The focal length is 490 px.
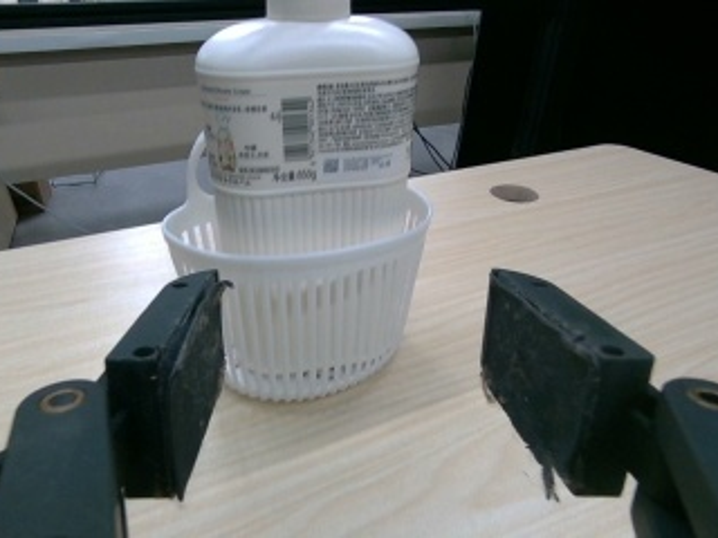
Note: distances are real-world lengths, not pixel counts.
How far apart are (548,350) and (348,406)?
0.656 ft

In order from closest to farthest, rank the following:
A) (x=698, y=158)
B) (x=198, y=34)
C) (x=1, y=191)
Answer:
1. (x=698, y=158)
2. (x=198, y=34)
3. (x=1, y=191)

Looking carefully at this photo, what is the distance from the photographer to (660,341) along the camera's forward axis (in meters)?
0.33

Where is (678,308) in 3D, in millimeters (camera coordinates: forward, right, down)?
(363, 224, 28)

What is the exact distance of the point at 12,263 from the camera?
1.266ft

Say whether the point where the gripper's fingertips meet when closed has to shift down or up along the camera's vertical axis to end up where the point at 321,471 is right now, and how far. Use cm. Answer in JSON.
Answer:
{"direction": "down", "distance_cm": 9.0}

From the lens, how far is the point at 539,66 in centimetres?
138.2

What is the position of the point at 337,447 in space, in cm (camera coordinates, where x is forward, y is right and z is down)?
(24.6, -1.1, 9.0)

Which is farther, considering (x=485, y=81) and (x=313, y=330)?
(x=485, y=81)

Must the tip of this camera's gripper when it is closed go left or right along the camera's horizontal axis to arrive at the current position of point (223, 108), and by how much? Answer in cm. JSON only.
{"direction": "left", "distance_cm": 5.7}

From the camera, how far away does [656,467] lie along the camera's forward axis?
0.223ft

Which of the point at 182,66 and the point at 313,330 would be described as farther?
the point at 182,66

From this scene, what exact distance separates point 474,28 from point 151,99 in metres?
1.14

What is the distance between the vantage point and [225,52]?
19.2cm

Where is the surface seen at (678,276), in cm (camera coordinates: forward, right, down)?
(40.0, 24.7, 0.6)

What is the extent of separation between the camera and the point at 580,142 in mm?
1436

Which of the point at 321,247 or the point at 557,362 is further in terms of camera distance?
the point at 321,247

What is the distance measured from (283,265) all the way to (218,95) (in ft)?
0.25

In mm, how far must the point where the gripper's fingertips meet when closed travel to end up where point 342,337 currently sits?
141

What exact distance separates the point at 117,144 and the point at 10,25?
0.68 metres

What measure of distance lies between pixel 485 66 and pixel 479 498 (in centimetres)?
138.8

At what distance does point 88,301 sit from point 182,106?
1.31 metres

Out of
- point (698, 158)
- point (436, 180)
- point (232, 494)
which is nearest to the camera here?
point (232, 494)

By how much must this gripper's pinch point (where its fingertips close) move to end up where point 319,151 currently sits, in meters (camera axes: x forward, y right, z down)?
(0.100, -0.017, -0.059)

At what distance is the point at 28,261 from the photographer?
15.43 inches

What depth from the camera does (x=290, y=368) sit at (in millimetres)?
253

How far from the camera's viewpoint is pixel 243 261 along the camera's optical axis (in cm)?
21.4
